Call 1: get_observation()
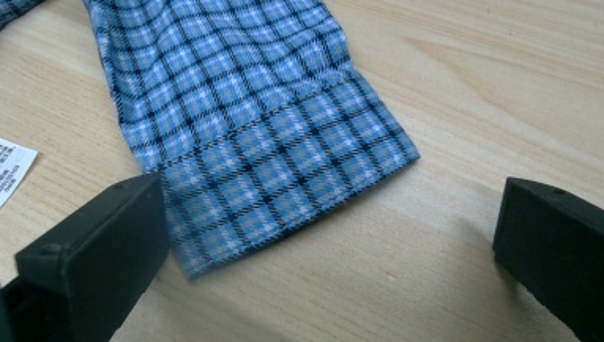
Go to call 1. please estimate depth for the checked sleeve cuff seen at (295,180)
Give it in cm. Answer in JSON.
{"value_cm": 10.1}
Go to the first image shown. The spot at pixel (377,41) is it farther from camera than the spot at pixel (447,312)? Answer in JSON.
{"value": true}
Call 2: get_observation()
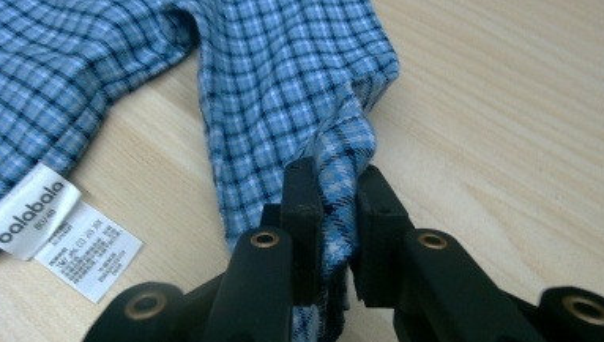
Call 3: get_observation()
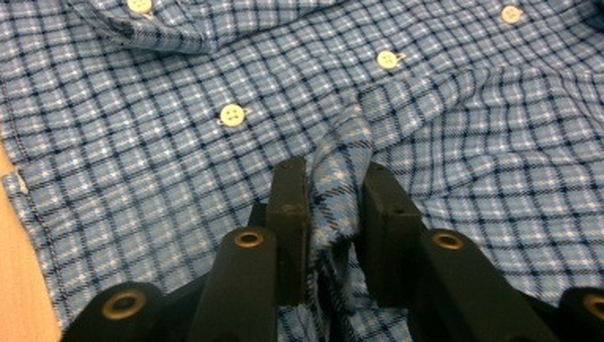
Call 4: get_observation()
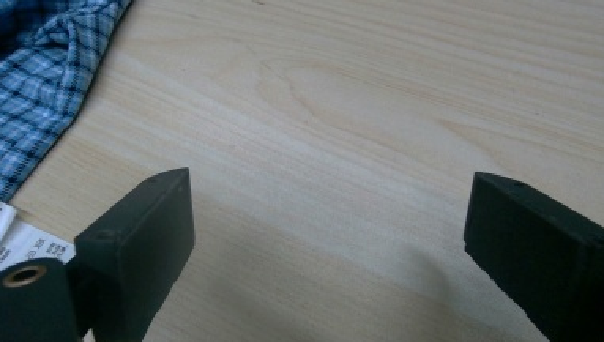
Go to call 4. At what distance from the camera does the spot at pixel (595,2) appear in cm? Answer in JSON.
{"value_cm": 18.7}
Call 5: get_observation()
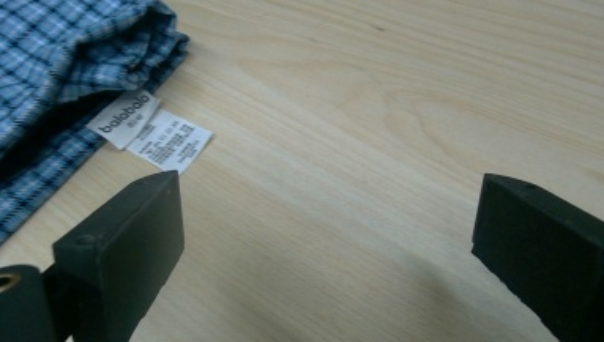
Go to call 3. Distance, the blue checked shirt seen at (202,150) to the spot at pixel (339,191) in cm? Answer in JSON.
{"value_cm": 7.2}
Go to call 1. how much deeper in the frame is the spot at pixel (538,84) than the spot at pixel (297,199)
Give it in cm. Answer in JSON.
{"value_cm": 2.8}
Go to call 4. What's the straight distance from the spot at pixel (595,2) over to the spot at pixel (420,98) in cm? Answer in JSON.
{"value_cm": 12.9}
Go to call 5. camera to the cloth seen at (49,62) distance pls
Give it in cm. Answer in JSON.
{"value_cm": 13.1}
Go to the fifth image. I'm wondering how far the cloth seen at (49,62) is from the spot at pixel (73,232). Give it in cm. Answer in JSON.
{"value_cm": 10.5}
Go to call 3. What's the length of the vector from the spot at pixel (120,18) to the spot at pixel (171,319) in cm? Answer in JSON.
{"value_cm": 13.0}
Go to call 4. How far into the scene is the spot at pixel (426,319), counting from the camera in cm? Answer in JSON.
{"value_cm": 10.4}
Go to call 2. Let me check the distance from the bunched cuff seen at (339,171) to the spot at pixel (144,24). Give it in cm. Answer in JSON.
{"value_cm": 12.6}
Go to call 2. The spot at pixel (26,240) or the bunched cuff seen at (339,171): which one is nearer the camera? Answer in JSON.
{"value": "bunched cuff seen at (339,171)"}
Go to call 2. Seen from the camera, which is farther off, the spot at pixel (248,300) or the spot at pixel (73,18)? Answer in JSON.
{"value": "spot at pixel (73,18)"}
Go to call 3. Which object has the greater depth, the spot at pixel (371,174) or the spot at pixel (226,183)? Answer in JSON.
{"value": "spot at pixel (226,183)"}
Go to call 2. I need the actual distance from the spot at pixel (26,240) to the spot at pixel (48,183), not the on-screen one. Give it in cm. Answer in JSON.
{"value_cm": 2.1}
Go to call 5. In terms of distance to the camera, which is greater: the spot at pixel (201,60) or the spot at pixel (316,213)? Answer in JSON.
{"value": "spot at pixel (201,60)"}
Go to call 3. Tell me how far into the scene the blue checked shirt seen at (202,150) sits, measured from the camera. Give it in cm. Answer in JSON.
{"value_cm": 14.2}
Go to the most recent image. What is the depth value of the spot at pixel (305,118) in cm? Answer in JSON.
{"value_cm": 15.1}
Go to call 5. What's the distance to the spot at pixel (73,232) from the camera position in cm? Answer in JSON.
{"value_cm": 6.1}
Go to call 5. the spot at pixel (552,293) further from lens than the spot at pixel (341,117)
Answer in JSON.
{"value": false}
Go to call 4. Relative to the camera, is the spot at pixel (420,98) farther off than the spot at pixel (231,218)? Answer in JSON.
{"value": true}
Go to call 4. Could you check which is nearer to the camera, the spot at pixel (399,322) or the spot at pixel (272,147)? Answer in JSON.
{"value": "spot at pixel (399,322)"}
